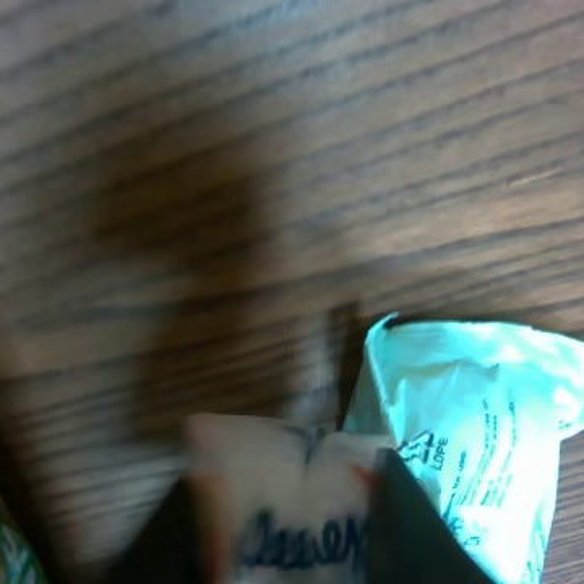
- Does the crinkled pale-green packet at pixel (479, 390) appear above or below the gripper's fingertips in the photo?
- Above.
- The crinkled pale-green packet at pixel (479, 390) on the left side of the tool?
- No
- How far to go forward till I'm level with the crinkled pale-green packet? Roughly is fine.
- About 28 mm.
